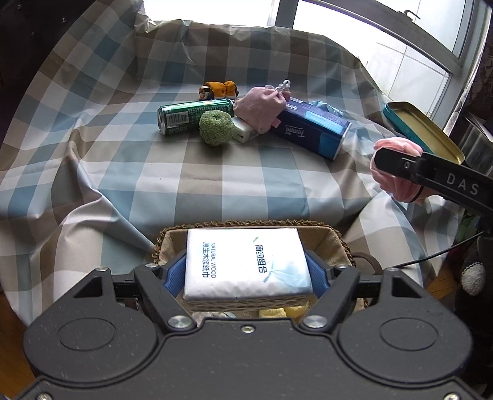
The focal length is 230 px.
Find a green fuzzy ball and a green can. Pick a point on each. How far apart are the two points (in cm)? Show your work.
Green fuzzy ball: pixel (216, 125), depth ≈ 34.8 cm
Green can: pixel (182, 117), depth ≈ 37.1 cm
Gap across the image ≈ 7.0 cm
Depth gap = 37.1 − 34.8 = 2.3 cm
Total distance = √(gap across the image² + depth gap²) = √(7.0² + 2.3²) = 7.4 cm
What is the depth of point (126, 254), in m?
0.245
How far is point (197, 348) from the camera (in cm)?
4.9
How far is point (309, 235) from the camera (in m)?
0.297
